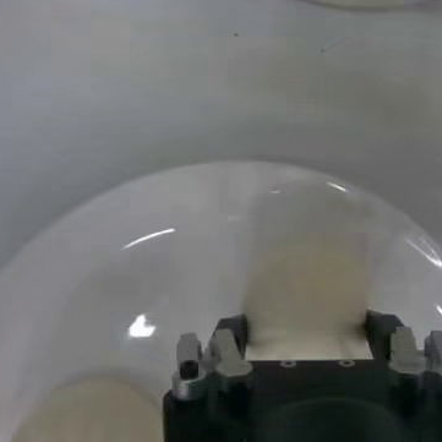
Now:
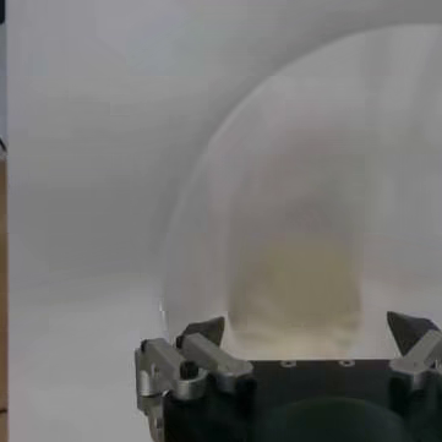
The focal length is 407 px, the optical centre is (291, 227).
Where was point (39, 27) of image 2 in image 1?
out of view
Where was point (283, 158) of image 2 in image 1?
[94, 291]
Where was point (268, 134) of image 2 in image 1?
[74, 267]
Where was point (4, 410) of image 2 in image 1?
out of view
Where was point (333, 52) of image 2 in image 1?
[146, 184]
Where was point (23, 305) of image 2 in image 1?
out of view
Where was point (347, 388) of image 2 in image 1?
on the gripper
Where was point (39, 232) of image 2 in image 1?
out of view
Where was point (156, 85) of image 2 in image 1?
out of view
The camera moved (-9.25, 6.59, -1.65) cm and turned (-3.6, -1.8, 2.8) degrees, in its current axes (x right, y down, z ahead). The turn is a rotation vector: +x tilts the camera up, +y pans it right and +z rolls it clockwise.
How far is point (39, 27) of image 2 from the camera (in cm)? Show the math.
In image 1: out of view, so can't triangulate
Depth by eye: about 22.7 cm
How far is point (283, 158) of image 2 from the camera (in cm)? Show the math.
In image 1: (94, 291)
Lens distortion: small
Without the rotation = (94, 291) rotated by (3.6, 1.8, -2.8) degrees = (114, 273)
Parallax in x = 114 - 283 = -169 px
Pixels from centre = 114 - 291 = -177 px
Depth = (focal length * move right - pixels from centre * move ahead) / parallax = (407 * (-9.25) - (-177) * (-1.65)) / (-169) = (-3764.75 - 292.05) / (-169) = -4056.8 / (-169) = 24.0 cm
